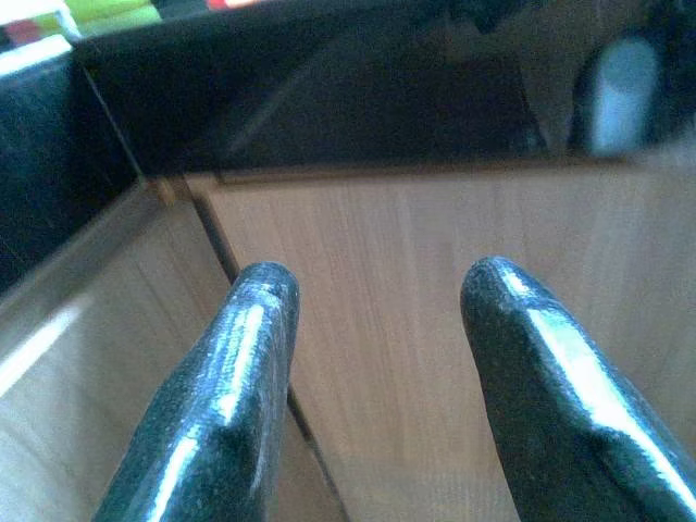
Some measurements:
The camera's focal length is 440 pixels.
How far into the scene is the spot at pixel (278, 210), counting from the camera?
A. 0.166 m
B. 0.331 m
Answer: B
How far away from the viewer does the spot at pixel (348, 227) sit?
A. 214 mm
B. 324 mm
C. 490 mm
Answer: B
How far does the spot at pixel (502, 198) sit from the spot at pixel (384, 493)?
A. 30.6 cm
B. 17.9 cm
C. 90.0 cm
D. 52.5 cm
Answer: D
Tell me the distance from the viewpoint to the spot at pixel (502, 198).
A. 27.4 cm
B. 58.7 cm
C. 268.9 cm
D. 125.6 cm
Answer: A
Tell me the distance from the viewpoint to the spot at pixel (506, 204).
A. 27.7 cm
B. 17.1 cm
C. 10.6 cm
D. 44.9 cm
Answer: A
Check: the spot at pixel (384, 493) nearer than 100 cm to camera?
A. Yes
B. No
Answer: A
